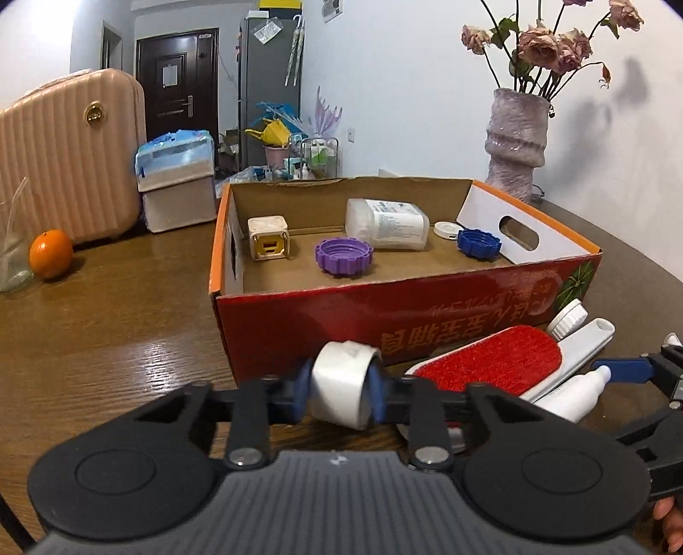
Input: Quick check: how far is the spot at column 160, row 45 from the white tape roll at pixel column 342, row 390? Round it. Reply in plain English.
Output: It's about 492 centimetres.
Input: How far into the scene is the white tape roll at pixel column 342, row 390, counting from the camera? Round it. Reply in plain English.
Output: Roughly 13 centimetres from the viewpoint.
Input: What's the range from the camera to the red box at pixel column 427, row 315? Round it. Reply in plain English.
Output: Looks like 18 centimetres.
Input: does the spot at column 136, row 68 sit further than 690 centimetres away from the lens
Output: no
